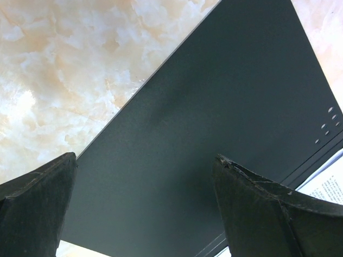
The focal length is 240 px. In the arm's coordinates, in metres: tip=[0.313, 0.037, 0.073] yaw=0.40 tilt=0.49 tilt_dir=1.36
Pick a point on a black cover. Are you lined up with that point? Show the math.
Black cover: at (211, 108)
Going straight down, the gripper lands at: (121, 121)
Offset right in the image ≈ 0.087 m
Offset up in the image ≈ 0.003 m
Image right, in the arm's axes = (cos(yaw), sin(yaw)) = (cos(0.40), sin(0.40)) = (0.921, 0.389)
Image up, in the arm's axes = (-sin(yaw), cos(yaw)) = (-0.389, 0.921)
Move = offset right × image right + offset up × image up = 0.087 × (0.921, 0.389) + 0.003 × (-0.389, 0.921) = (0.079, 0.037) m
New position = tip + move = (0.313, 0.037) + (0.079, 0.037) = (0.392, 0.074) m
Length of the move = √(0.079² + 0.037²) = 0.087 m
Lined up (within 0.02 m)? 0.087 ≥ 0.02, so no
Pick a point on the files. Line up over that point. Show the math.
Files: at (336, 182)
Going straight down, the gripper lands at: (121, 121)
Offset right in the image ≈ 0.318 m
Offset up in the image ≈ -0.138 m
Image right, in the arm's axes = (cos(yaw), sin(yaw)) = (cos(0.40), sin(0.40)) = (0.921, 0.389)
Image up, in the arm's axes = (-sin(yaw), cos(yaw)) = (-0.389, 0.921)
Move = offset right × image right + offset up × image up = 0.318 × (0.921, 0.389) + (-0.138) × (-0.389, 0.921) = (0.347, -0.003) m
New position = tip + move = (0.313, 0.037) + (0.347, -0.003) = (0.660, 0.034) m
Length of the move = √(0.347² + (-0.003)²) = 0.347 m
Lined up before the move (within 0.02 m)? 0.347 ≥ 0.02, so no
